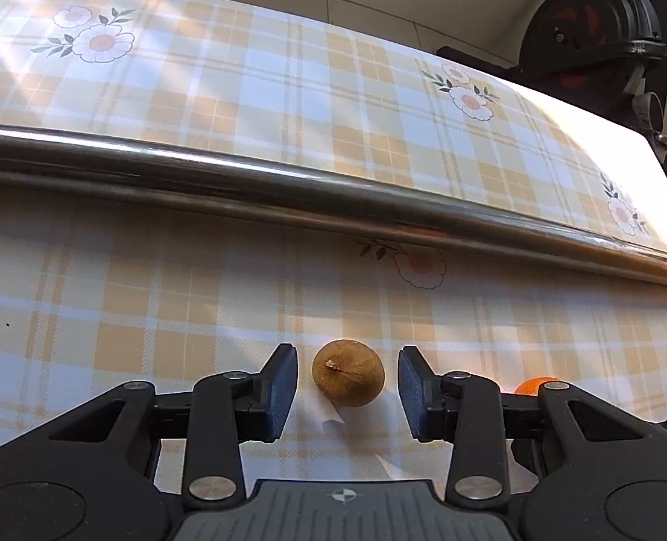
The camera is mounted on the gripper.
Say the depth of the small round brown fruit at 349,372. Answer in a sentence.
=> Judging by eye, the small round brown fruit at 349,372 is 6.6 inches from the camera.
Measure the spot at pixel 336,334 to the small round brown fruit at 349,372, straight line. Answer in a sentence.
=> The estimated distance from the small round brown fruit at 349,372 to the spot at pixel 336,334 is 1.3 inches.
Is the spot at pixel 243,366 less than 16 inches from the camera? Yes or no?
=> yes
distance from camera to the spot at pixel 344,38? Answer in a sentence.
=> Measured from the camera, the spot at pixel 344,38 is 12.0 inches away.
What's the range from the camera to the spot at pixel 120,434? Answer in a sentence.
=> The spot at pixel 120,434 sits 2.8 inches from the camera.
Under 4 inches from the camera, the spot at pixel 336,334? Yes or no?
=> no
